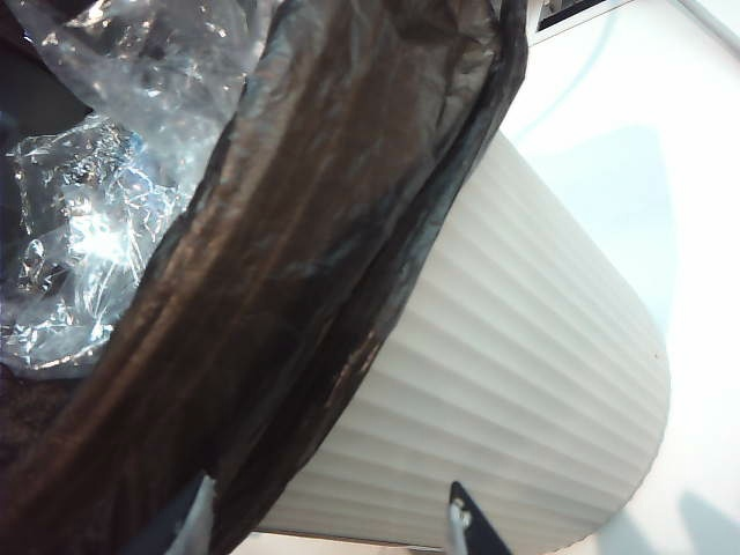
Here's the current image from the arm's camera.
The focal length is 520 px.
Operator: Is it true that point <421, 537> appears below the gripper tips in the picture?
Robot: Yes.
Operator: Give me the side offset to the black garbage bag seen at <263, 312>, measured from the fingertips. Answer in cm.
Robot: Left: 1.5 cm.
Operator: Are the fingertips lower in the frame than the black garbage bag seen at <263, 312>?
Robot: Yes.
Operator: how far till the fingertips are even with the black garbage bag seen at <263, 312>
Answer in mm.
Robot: Approx. 26 mm.
